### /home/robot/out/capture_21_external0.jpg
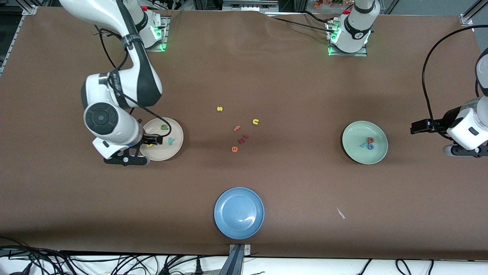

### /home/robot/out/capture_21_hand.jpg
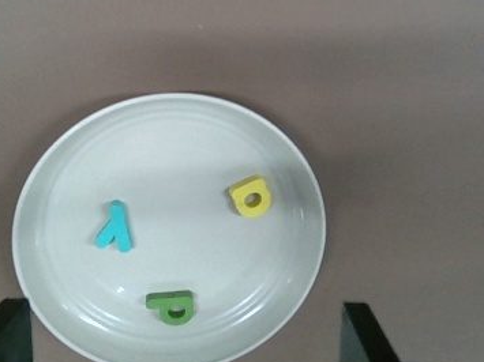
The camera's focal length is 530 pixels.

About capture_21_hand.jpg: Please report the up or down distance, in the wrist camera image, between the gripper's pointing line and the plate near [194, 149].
Up by 2.1 cm.

